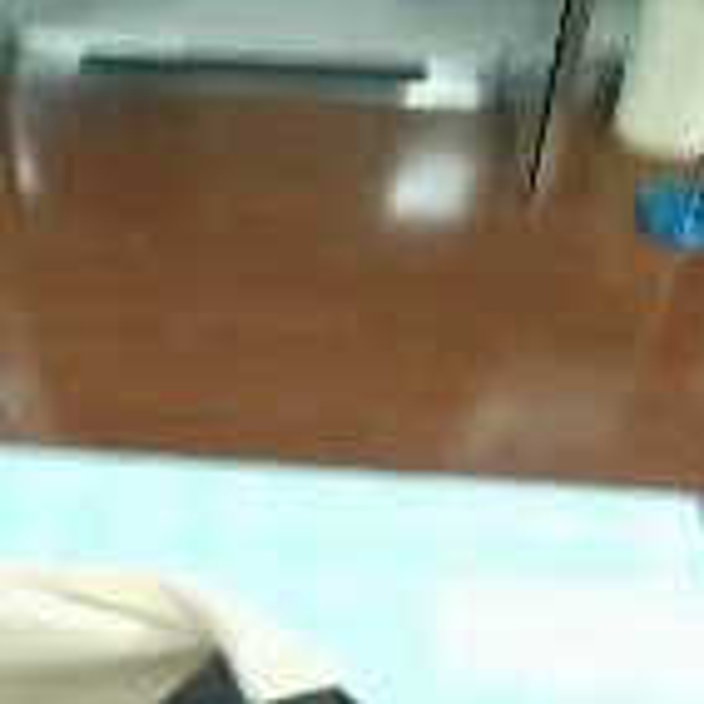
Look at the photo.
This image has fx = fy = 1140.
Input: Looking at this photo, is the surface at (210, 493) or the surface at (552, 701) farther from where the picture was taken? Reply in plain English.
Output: The surface at (210, 493) is farther.
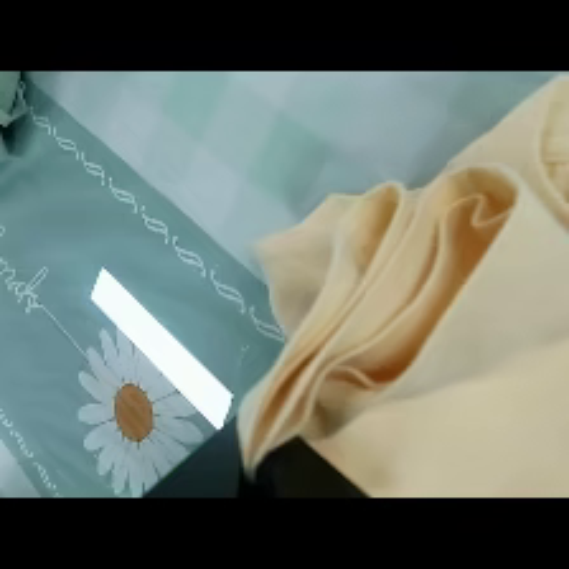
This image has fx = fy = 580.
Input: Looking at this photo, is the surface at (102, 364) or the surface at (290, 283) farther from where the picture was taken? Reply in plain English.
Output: The surface at (102, 364) is farther.
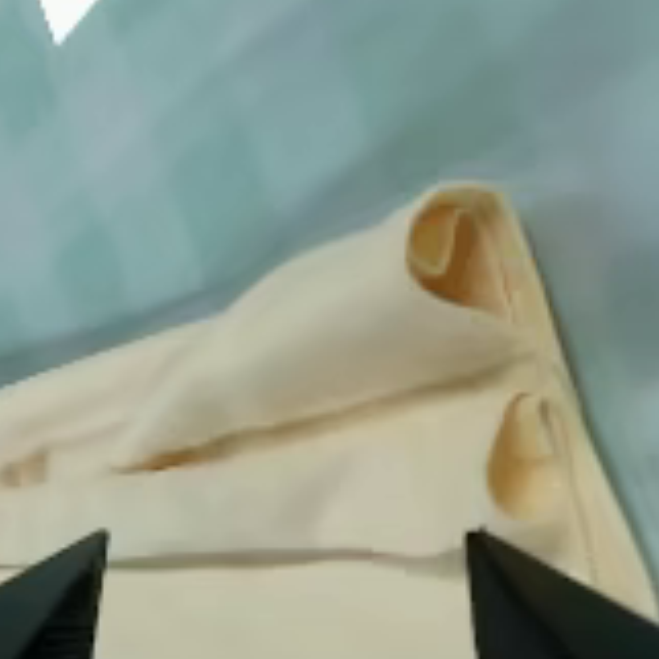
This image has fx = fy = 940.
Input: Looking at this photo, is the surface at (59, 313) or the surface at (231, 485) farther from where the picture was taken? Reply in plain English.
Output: The surface at (59, 313) is farther.
